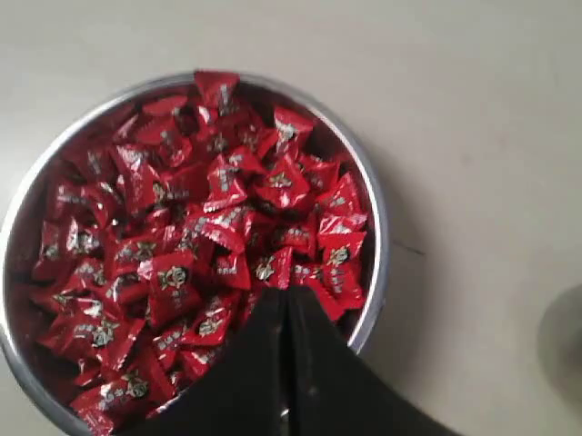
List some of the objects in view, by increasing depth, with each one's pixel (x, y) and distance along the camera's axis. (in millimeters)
round metal bowl: [44, 379], 240 mm
red wrapped candy: [196, 361], 246 mm
red wrapped candy: [173, 294], 249 mm
red wrapped candy: [209, 329], 252 mm
red wrapped candy: [165, 346], 252 mm
red wrapped candy: [338, 249], 255 mm
red wrapped candy: [125, 256], 256 mm
red wrapped candy: [274, 270], 261 mm
red wrapped candy: [232, 271], 264 mm
red wrapped candy: [226, 190], 269 mm
red wrapped candy: [301, 236], 270 mm
red wrapped candy: [329, 223], 270 mm
red wrapped candy: [343, 199], 274 mm
red wrapped candy: [285, 186], 276 mm
red wrapped candy: [322, 175], 287 mm
red wrapped candy: [215, 89], 290 mm
red wrapped candy: [293, 129], 294 mm
red wrapped candy: [243, 159], 298 mm

